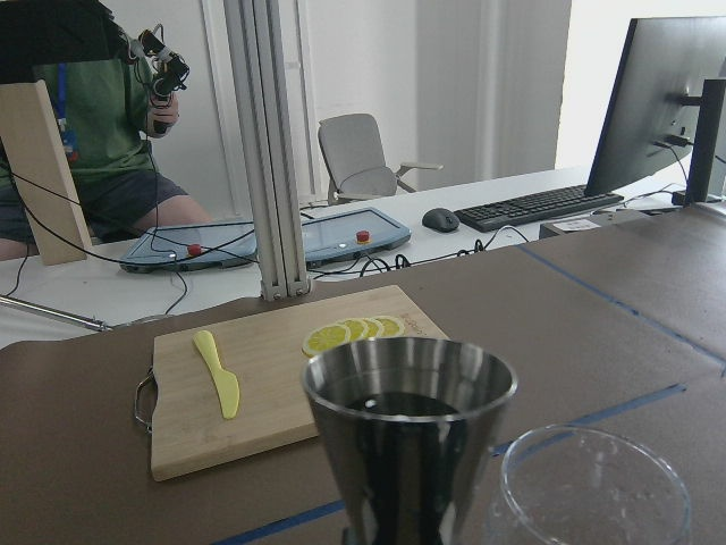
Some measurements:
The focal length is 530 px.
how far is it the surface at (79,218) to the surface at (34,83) 30.7 centimetres
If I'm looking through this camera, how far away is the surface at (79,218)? Around 124.4 centimetres.
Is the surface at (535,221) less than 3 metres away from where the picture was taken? yes
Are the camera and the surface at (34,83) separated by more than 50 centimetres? yes
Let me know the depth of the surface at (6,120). Estimated at 109.5 centimetres.
